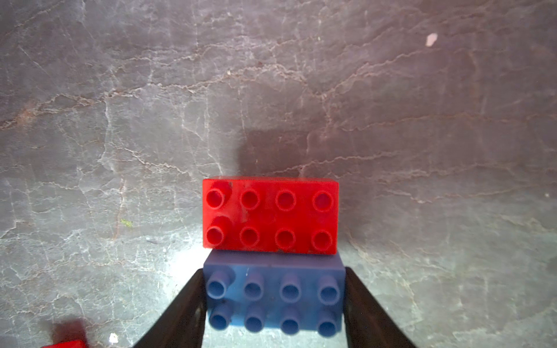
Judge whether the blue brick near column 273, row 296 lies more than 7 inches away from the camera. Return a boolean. False
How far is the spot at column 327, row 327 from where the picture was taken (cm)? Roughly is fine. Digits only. 8
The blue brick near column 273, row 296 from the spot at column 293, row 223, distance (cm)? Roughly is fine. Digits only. 3
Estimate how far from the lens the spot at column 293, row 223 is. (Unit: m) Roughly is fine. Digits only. 0.09
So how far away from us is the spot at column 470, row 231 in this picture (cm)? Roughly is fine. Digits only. 12
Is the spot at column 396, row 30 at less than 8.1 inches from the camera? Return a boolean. True
